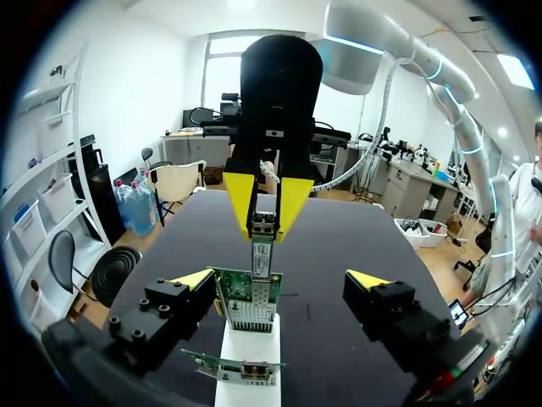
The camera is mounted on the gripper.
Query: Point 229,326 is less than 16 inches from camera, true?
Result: Yes
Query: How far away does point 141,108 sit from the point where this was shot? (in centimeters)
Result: 152.8 centimeters
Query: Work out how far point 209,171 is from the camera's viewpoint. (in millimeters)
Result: 2827 millimeters
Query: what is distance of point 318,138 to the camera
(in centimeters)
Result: 16.1 centimeters
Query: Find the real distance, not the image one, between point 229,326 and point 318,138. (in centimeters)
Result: 24.5 centimeters
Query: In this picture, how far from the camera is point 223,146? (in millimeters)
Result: 2662 millimeters
